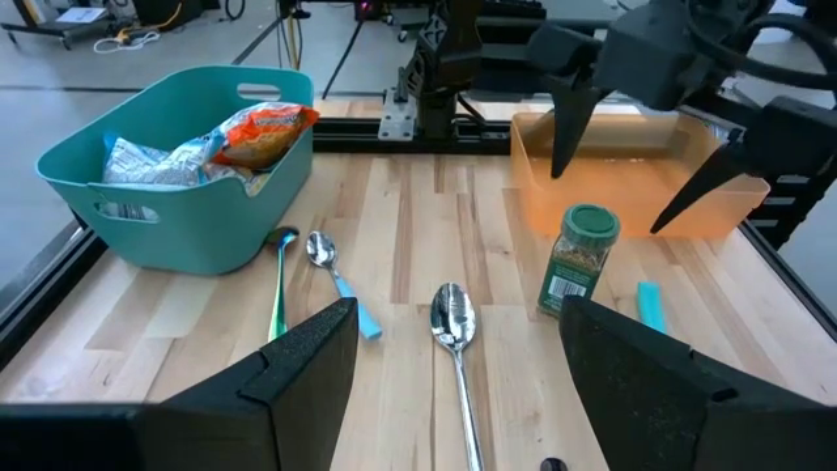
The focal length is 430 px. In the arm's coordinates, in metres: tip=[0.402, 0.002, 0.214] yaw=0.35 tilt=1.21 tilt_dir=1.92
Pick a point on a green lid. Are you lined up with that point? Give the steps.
Green lid: pixel (591, 223)
Going straight down, the gripper lands: below the picture
Error right in the picture ≈ 0.123 m
Error up in the picture ≈ 0.191 m
Picture right, in the arm's axes = (cos(yaw), sin(yaw)) = (cos(0.35), sin(0.35)) = (0.939, 0.343)
Picture up, in the arm's axes = (-sin(yaw), cos(yaw)) = (-0.343, 0.939)
Move = error right × picture right + error up × picture up = 0.123 × (0.939, 0.343) + 0.191 × (-0.343, 0.939) = (0.050, 0.222) m
Goal = tip + move = (0.402, 0.002) + (0.050, 0.222) = (0.452, 0.224) m
Length of the move = √(0.050² + 0.222²) = 0.228 m
Lined up (within 0.02 m)? 0.228 ≥ 0.02, so no
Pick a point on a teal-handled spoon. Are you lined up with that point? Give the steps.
Teal-handled spoon: pixel (283, 234)
Going straight down, the gripper lands: below the picture
Error right in the picture ≈ -0.163 m
Error up in the picture ≈ 0.282 m
Picture right, in the arm's axes = (cos(yaw), sin(yaw)) = (cos(0.35), sin(0.35)) = (0.939, 0.343)
Picture up, in the arm's axes = (-sin(yaw), cos(yaw)) = (-0.343, 0.939)
Move = error right × picture right + error up × picture up = -0.163 × (0.939, 0.343) + 0.282 × (-0.343, 0.939) = (-0.250, 0.209) m
Goal = tip + move = (0.402, 0.002) + (-0.250, 0.209) = (0.152, 0.211) m
Length of the move = √((-0.250)² + 0.209²) = 0.326 m
Lined up (within 0.02 m)? 0.326 ≥ 0.02, so no
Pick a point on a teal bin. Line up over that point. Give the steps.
Teal bin: pixel (202, 240)
Going straight down, the gripper lands: below the picture
Error right in the picture ≈ -0.213 m
Error up in the picture ≈ 0.221 m
Picture right, in the arm's axes = (cos(yaw), sin(yaw)) = (cos(0.35), sin(0.35)) = (0.939, 0.343)
Picture up, in the arm's axes = (-sin(yaw), cos(yaw)) = (-0.343, 0.939)
Move = error right × picture right + error up × picture up = -0.213 × (0.939, 0.343) + 0.221 × (-0.343, 0.939) = (-0.276, 0.134) m
Goal = tip + move = (0.402, 0.002) + (-0.276, 0.134) = (0.126, 0.136) m
Length of the move = √((-0.276)² + 0.134²) = 0.307 m
Already lined up (within 0.02 m)? 0.307 ≥ 0.02, so no
